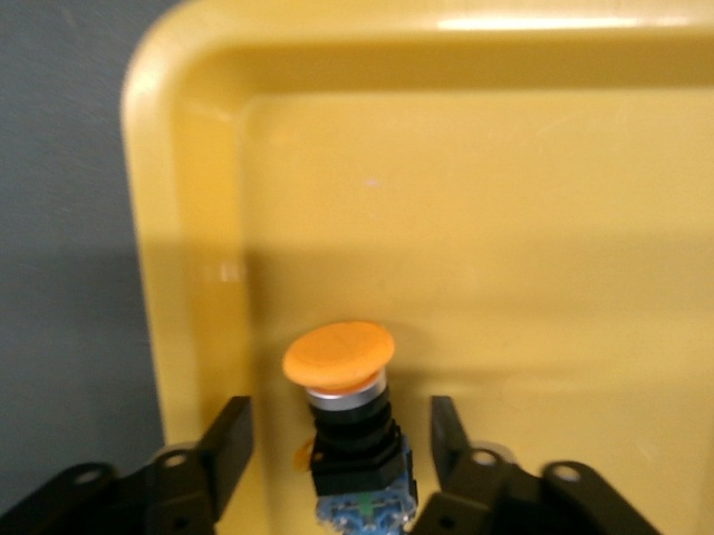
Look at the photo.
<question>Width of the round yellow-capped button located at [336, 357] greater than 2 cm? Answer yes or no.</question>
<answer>yes</answer>
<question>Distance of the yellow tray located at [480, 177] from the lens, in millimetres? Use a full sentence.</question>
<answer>The yellow tray located at [480, 177] lies at roughly 155 mm from the camera.</answer>
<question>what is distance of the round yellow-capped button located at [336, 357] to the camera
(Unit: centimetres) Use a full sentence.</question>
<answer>The round yellow-capped button located at [336, 357] lies at roughly 14.2 cm from the camera.</answer>
